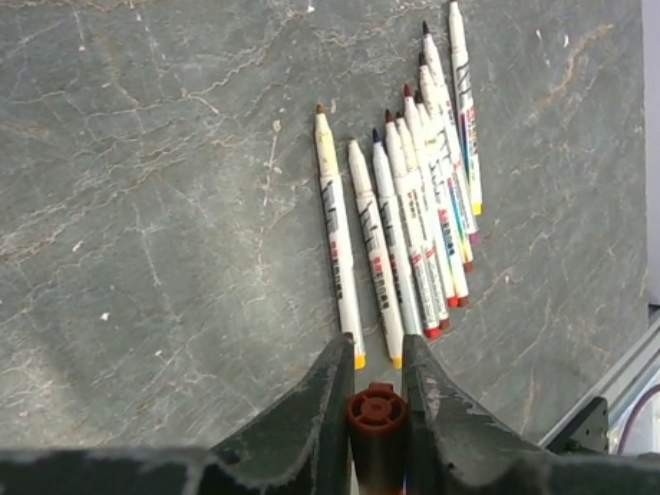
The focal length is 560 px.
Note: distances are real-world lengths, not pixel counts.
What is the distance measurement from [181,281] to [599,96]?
0.43 meters

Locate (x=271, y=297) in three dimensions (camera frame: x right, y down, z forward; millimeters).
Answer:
(-26, 23, 261)

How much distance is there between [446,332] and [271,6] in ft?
0.70

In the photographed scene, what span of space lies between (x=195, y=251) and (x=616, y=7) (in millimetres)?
481

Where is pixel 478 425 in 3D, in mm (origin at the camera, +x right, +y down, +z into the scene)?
(23, 27, 82)

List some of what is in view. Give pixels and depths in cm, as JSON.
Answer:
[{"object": "brown pen cap", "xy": [378, 415], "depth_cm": 10.9}]

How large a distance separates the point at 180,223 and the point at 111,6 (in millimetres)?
81

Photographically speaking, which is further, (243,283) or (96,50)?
(243,283)

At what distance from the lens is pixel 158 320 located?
225 mm

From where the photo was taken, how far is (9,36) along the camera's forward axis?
0.19 m

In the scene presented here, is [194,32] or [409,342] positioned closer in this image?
[409,342]

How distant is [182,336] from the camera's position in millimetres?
233

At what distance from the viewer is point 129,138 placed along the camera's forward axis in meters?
0.22

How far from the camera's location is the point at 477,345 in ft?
1.24

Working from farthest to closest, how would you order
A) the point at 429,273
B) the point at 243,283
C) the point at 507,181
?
the point at 507,181 > the point at 429,273 > the point at 243,283

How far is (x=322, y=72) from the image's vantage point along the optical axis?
275 mm

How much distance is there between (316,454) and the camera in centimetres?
7.3

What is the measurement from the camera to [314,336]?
10.99 inches
